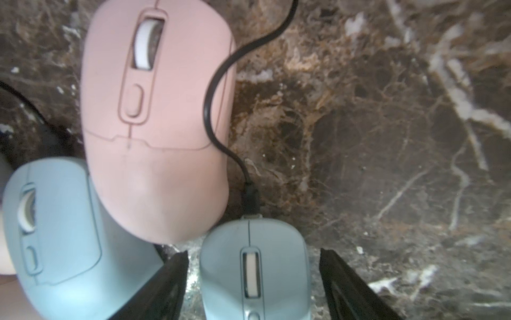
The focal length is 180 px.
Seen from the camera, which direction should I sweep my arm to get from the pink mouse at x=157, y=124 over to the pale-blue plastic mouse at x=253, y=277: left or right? Right
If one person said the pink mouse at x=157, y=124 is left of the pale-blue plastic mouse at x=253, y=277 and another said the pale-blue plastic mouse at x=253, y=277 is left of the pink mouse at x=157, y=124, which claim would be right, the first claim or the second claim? The first claim
